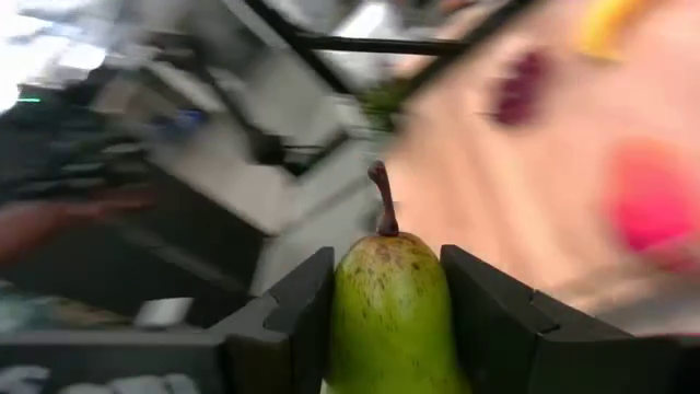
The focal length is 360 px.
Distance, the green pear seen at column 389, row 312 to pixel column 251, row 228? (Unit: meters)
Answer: Best guess: 2.647 meters.
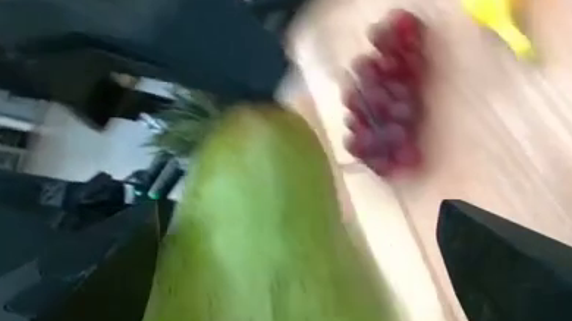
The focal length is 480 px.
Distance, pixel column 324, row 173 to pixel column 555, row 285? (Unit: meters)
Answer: Best guess: 0.053 meters.
